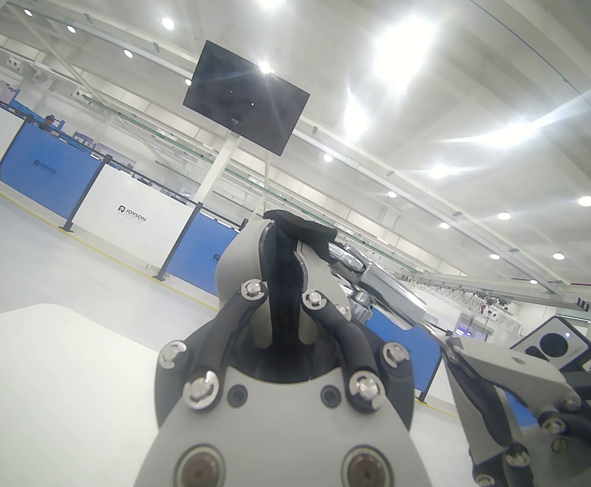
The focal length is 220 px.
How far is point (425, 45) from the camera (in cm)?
297.7
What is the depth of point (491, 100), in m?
3.176
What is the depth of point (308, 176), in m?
5.631
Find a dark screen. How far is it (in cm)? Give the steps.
Location: (246, 96)
Opposite edges: (194, 72), (295, 125)
Span in the image = √((295 - 194)² + (125 - 72)²) = 114 px
Real span ≈ 176.4 cm
Distance = focal length × real span / span in the image = 220 × 176.4 / 114 = 340.4 cm
